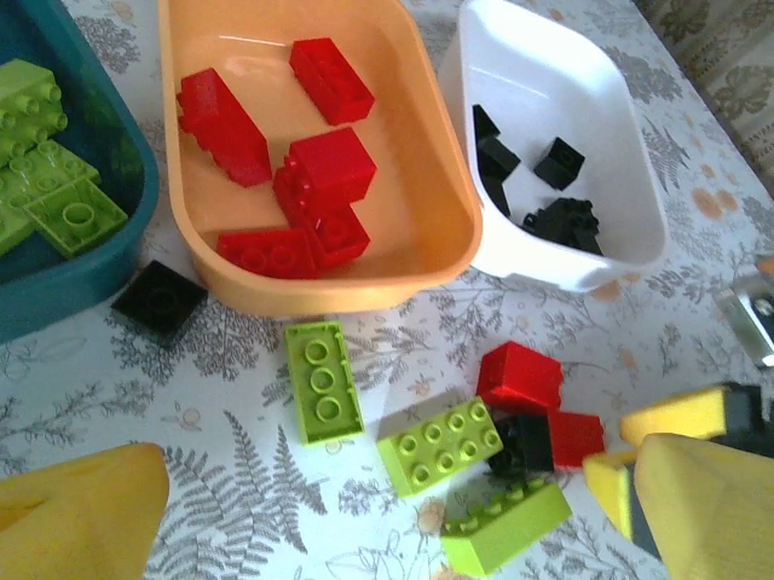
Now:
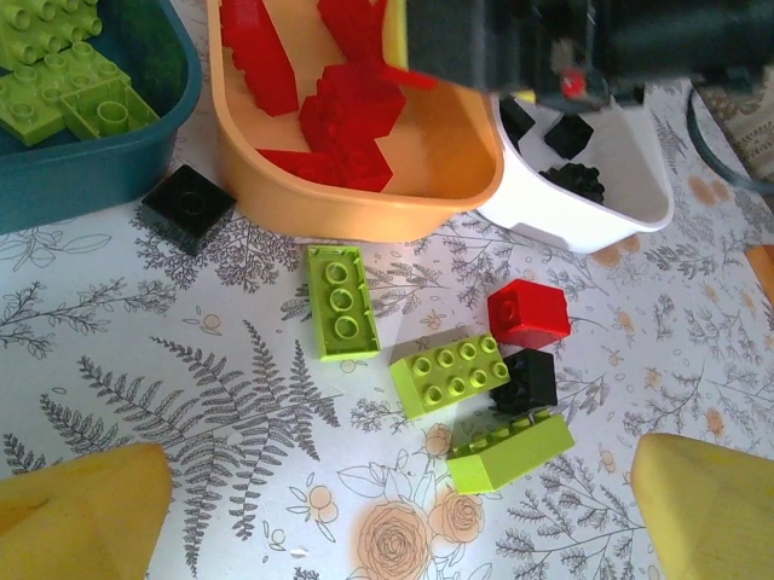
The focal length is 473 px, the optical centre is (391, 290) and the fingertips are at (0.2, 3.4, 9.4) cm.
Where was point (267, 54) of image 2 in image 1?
[231, 134]
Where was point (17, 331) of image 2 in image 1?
out of view
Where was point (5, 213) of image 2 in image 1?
out of view
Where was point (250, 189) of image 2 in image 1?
[221, 283]
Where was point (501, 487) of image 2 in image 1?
[493, 571]
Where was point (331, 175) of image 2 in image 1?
[306, 251]
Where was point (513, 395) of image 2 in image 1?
[507, 464]
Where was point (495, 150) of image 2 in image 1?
[473, 209]
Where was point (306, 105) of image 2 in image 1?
[278, 176]
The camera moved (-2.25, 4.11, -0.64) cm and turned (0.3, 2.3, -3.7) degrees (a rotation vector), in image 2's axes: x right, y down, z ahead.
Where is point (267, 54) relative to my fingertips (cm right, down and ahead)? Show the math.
In image 1: (231, 134)
Lens distortion: small
With the camera's turn undone = (231, 134) rotated by (-0.3, -2.3, 3.7) degrees = (220, 124)
Disparity in y = 124 - 54 = 70 px
Pixels from centre = 124 - 290 = -166 px
Depth = (focal length × move down - pixels from centre × move ahead) / disparity = (473 × 4.11 - (-166) × (-0.64)) / 70 = (1944.03 - 106.24) / 70 = 1837.79 / 70 = 26.3 cm
Right of the camera ≈ -7.0 cm
Down from the camera ≈ -13.3 cm
Offset = (right, down, depth) - fingertips = (-7.0, -13.3, 26.3) - (0.2, 3.4, 9.4) = (-7.2, -16.7, 16.9) cm
Would closing now pinch that exact spot? no
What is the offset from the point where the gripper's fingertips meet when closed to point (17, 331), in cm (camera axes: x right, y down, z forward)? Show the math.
In image 1: out of view, so can't triangulate
Estimated depth ≈ 19.6 cm
Right of the camera ≈ -15.7 cm
Down from the camera ≈ 1.7 cm
Offset = (right, down, depth) - fingertips = (-15.7, 1.7, 19.6) - (0.2, 3.4, 9.4) = (-15.9, -1.7, 10.2) cm
Would closing now pinch that exact spot? no
